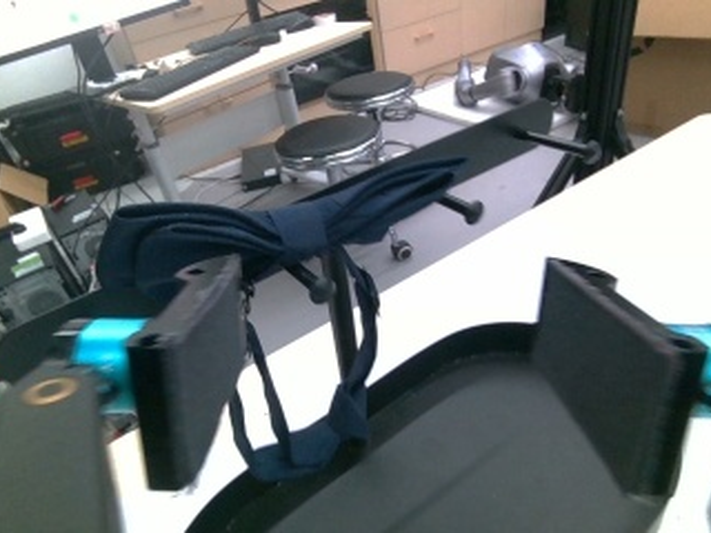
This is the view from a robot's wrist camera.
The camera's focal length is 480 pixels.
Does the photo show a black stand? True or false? true
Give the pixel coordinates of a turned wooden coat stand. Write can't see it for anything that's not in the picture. can't see it
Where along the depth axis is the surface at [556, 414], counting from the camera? Roughly 12.2 inches from the viewpoint.
